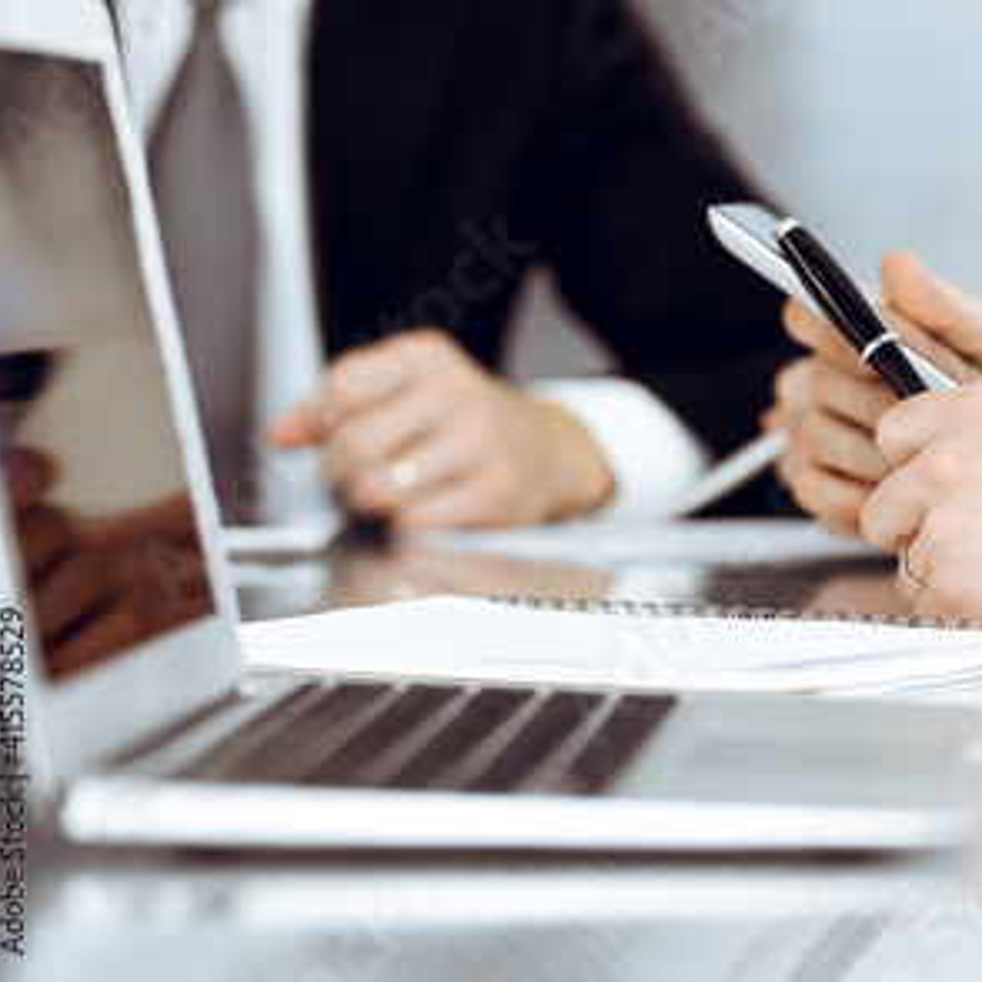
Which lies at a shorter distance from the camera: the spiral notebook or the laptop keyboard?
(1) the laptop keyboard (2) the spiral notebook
1
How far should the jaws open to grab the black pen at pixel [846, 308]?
1.3cm.
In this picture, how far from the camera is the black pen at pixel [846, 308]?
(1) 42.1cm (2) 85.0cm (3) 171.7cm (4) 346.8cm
2
